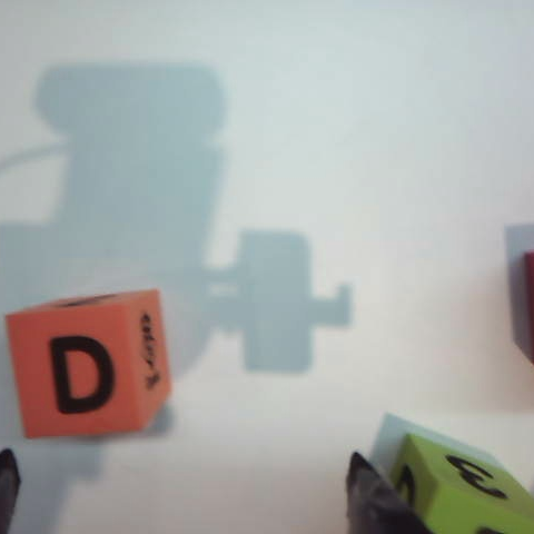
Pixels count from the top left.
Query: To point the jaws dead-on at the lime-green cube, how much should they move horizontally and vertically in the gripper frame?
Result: 9.4 centimetres right, 8.5 centimetres down
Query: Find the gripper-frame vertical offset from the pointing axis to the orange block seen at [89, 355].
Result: 4.8 centimetres down
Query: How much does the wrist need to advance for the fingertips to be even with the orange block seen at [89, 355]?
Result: 9.3 centimetres
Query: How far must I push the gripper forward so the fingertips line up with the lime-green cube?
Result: 6.0 centimetres
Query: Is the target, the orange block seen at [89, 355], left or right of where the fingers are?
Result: left
